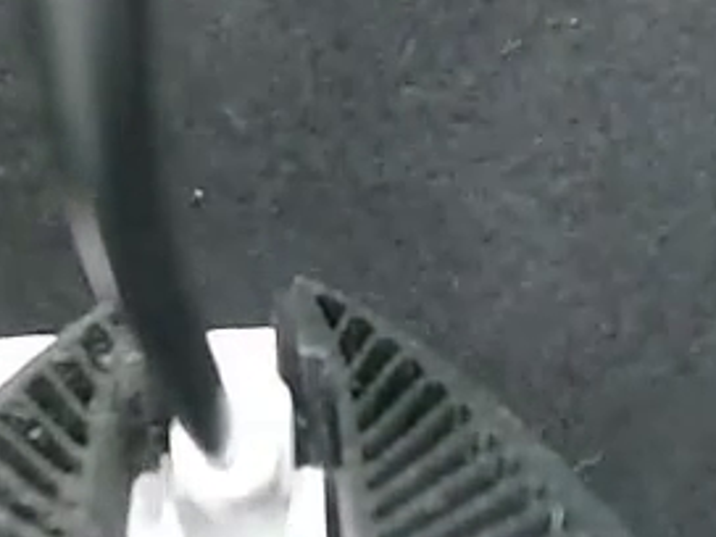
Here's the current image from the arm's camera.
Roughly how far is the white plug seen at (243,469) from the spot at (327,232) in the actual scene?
3.7 centimetres
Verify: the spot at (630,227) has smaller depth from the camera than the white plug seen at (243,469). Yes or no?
No
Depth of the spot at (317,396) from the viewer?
11.8 centimetres
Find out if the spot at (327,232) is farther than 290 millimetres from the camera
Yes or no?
No
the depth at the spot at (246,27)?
14.5 centimetres
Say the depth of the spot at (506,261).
14.7 centimetres
